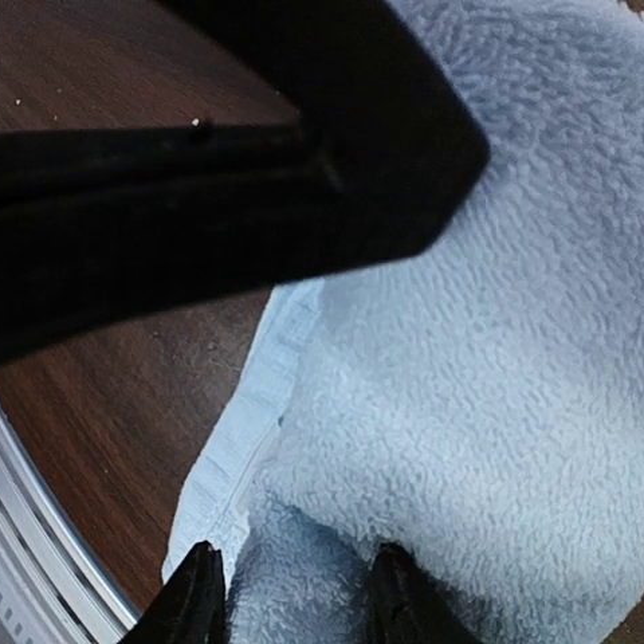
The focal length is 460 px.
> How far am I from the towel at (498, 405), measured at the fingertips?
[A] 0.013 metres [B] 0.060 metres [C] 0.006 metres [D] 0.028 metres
B
